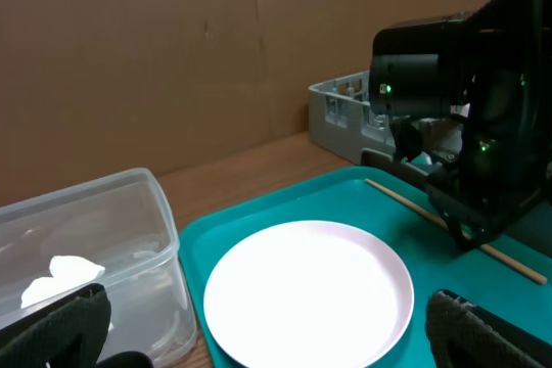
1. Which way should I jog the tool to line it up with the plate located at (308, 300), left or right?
Right.
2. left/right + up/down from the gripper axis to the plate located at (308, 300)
36 millimetres to the right / 159 millimetres down.
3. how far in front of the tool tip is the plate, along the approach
159 millimetres.
